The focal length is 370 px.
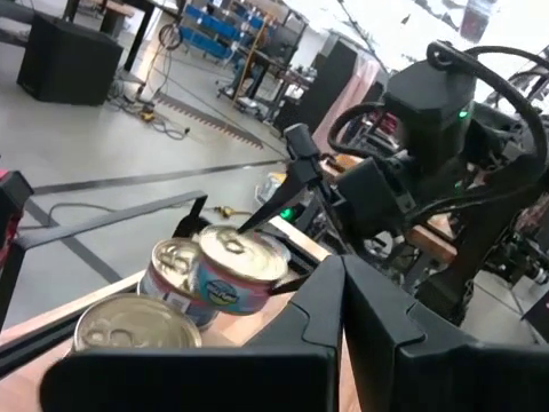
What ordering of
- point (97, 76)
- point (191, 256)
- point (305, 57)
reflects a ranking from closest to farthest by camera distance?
1. point (191, 256)
2. point (97, 76)
3. point (305, 57)

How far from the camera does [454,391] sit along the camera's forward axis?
39mm

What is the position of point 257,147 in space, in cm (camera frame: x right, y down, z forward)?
(-19.5, -73.8, 470.5)

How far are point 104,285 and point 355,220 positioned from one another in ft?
5.221

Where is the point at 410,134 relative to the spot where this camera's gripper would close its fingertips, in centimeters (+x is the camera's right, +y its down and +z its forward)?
(8.7, -7.7, 17.8)

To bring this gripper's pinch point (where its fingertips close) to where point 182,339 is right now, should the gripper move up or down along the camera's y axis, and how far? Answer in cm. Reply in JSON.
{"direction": "down", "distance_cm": 8.2}

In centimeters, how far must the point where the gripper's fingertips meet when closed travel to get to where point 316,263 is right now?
68.2

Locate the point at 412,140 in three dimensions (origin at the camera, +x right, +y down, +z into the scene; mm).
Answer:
(111, -53, 288)

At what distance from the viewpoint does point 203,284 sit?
338 mm

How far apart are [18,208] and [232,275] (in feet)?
4.142

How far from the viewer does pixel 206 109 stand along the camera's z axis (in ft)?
16.076

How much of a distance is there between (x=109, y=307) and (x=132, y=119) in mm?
3480

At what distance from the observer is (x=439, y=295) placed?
0.623 m

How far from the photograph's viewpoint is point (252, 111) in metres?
5.517

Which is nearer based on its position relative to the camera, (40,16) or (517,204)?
(517,204)

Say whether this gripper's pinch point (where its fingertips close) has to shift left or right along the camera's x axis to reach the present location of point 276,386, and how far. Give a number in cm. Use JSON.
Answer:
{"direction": "left", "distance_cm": 2.1}

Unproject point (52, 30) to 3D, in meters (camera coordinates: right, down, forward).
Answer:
(-1.487, -1.182, 2.640)

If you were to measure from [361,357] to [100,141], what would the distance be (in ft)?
10.115

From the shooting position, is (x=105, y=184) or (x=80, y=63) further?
(x=80, y=63)

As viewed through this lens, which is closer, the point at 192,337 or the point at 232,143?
the point at 192,337

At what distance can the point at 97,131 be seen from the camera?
2.961 metres

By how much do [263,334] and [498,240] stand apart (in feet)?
2.028

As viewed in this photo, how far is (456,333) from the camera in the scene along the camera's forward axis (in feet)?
0.194

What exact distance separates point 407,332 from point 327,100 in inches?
224.44

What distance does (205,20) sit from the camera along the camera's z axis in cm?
496.1

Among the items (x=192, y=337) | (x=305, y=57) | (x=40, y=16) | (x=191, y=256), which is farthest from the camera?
(x=305, y=57)

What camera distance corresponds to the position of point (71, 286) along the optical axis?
5.163ft
